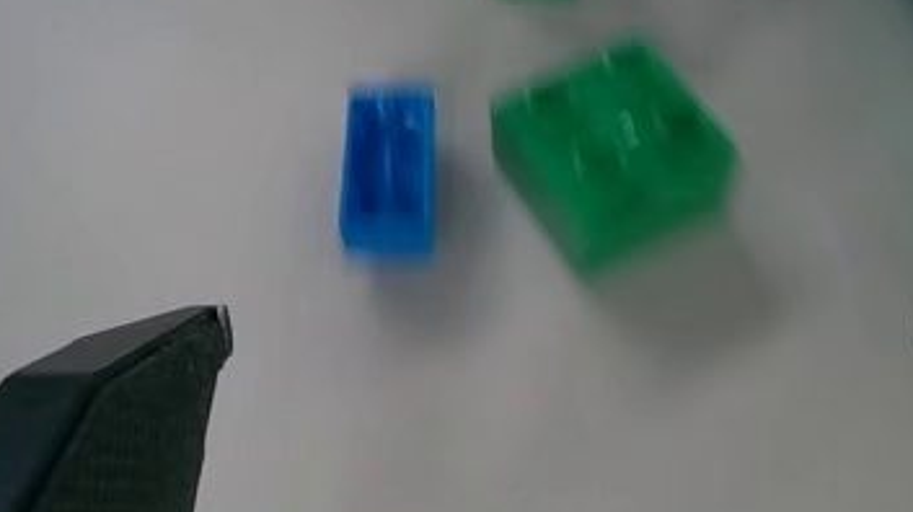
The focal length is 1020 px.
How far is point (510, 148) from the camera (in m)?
0.187
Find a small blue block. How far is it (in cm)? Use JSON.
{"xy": [389, 117], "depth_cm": 18.5}
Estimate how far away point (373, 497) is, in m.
0.167
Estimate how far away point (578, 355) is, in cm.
18.2
